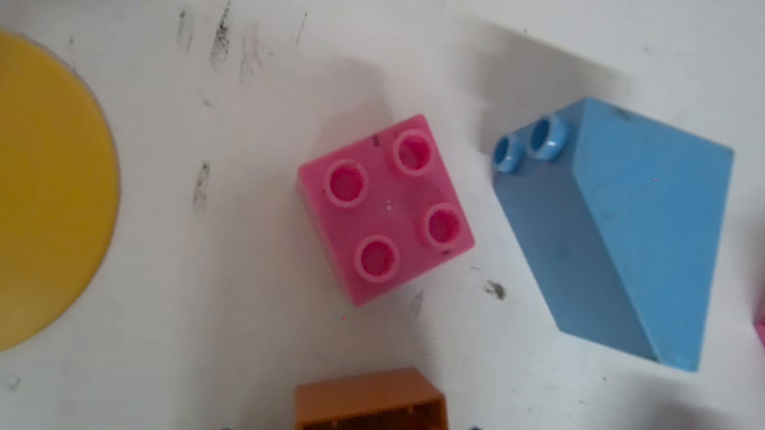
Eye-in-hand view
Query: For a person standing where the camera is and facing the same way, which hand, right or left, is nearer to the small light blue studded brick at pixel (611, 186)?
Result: Right.
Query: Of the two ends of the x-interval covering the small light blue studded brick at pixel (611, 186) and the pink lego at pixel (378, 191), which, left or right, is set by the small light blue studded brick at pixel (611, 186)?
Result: Right.
